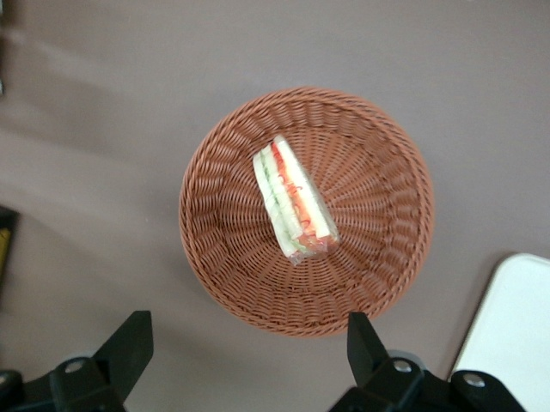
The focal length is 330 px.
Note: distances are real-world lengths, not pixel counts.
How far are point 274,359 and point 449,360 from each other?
9.58 inches

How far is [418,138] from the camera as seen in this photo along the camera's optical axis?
0.417 metres

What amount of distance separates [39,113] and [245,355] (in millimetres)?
428

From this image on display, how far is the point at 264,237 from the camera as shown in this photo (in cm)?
43.5

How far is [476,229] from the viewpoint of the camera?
0.431m

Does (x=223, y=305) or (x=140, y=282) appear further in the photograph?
(x=140, y=282)

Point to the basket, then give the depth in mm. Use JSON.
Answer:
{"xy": [386, 257], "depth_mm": 418}

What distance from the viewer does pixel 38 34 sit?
1.378 ft

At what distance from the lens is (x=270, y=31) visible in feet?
1.333

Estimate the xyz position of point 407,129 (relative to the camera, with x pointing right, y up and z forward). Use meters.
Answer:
(0.163, 0.102, 0.416)

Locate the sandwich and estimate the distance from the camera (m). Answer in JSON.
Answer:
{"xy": [292, 202], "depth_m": 0.336}

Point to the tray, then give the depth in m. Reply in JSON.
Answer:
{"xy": [515, 331], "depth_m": 0.446}

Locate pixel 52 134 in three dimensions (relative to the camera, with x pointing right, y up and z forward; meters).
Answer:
(-0.297, 0.101, 0.437)

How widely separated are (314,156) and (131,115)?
242 mm

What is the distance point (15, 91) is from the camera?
43.1 cm

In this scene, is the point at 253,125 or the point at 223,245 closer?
the point at 253,125

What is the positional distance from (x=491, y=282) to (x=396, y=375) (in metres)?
0.419

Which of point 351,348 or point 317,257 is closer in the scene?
point 351,348

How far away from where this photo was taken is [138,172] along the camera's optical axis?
0.440 metres

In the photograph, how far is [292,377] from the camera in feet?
1.552
